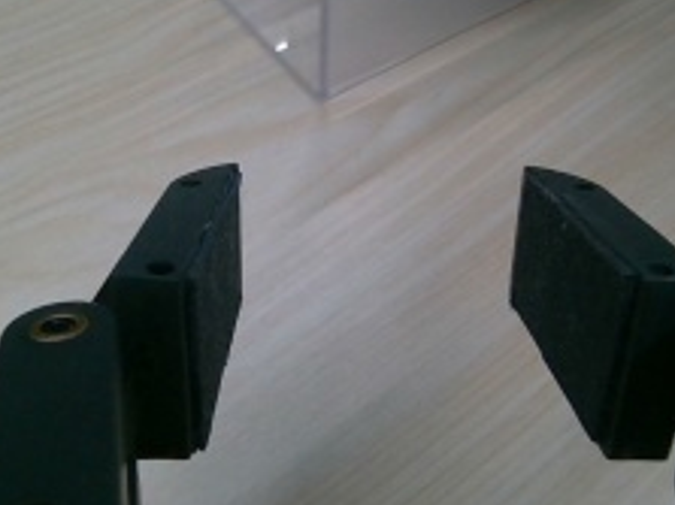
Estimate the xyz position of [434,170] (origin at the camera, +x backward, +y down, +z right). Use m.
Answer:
(-0.180, -0.023, 0.027)

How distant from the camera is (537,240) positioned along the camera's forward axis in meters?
0.101

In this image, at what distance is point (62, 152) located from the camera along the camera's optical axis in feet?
0.588

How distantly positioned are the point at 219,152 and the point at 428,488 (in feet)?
0.335

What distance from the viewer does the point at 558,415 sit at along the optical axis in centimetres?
14.5

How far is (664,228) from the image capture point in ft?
0.566

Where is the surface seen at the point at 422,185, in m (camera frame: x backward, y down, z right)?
(-0.177, -0.018, 0.023)

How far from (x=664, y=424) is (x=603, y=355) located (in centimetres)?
1.2

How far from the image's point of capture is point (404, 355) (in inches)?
5.95

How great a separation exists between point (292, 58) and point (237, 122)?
1.21 inches

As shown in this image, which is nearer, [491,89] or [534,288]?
[534,288]

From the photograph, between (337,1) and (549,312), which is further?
(337,1)

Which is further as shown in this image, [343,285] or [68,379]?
[343,285]

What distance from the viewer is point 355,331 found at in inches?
6.07

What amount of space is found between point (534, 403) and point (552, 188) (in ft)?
0.213

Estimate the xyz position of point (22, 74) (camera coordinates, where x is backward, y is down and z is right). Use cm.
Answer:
(-19.5, -5.4, -9.5)

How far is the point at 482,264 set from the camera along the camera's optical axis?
0.165m

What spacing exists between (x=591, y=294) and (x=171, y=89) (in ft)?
0.482

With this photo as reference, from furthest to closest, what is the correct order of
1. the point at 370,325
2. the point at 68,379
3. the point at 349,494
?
1. the point at 370,325
2. the point at 349,494
3. the point at 68,379

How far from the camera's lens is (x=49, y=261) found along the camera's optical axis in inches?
6.34

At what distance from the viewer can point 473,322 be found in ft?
0.513

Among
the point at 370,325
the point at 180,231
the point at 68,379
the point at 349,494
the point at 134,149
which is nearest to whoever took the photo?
the point at 68,379

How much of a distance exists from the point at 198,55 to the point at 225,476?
5.00 inches
